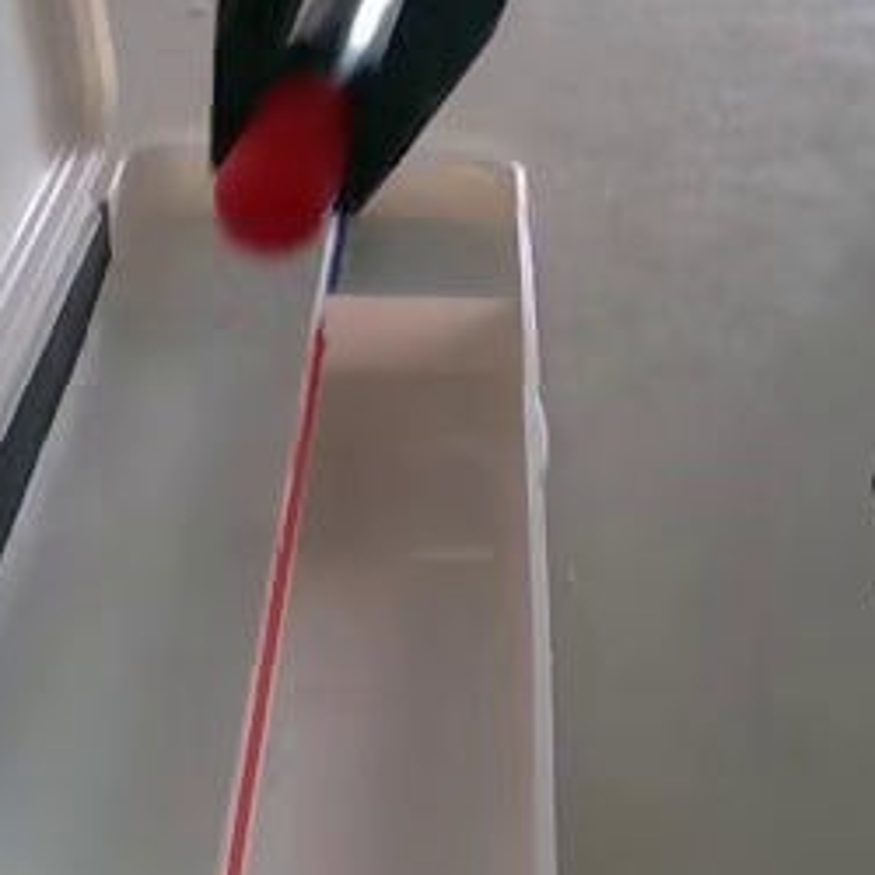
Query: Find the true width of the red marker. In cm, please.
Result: About 1.7 centimetres
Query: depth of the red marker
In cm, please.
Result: About 20.6 centimetres
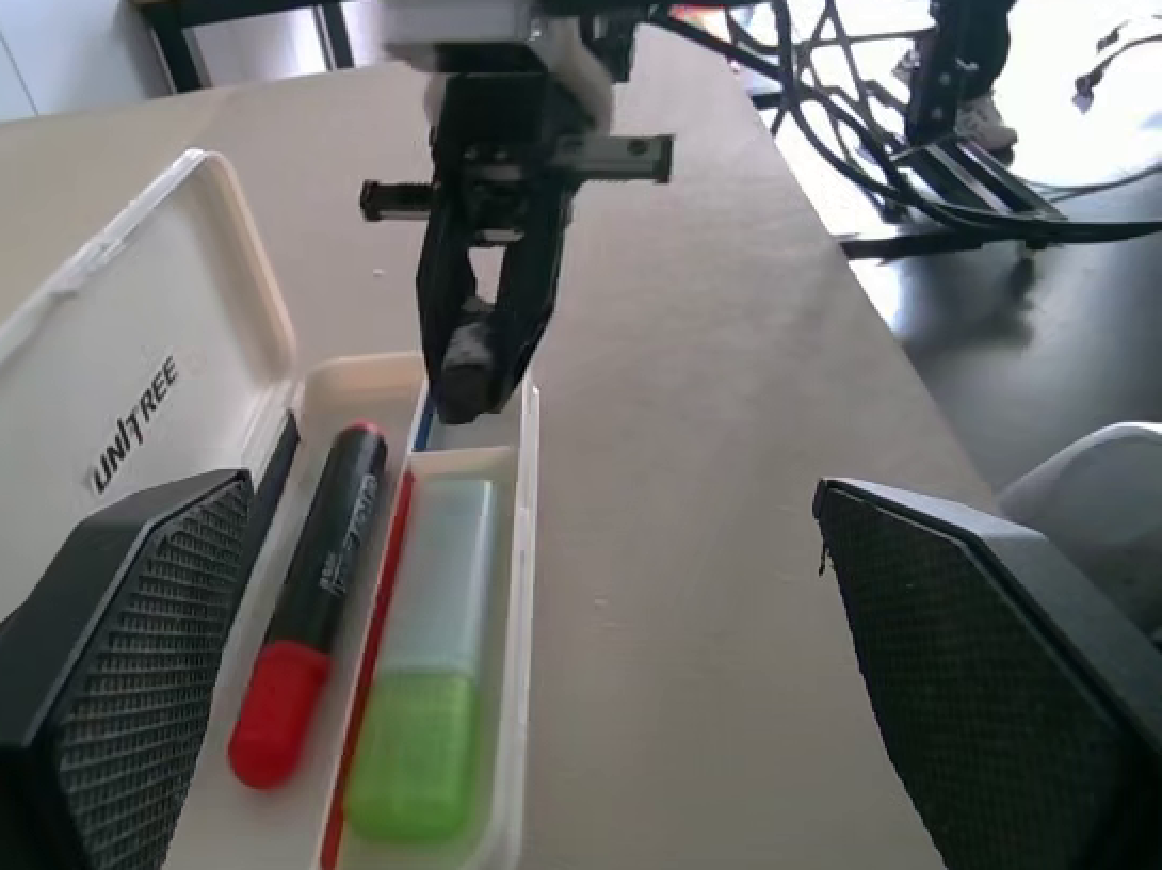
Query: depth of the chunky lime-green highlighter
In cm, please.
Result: About 20.7 centimetres
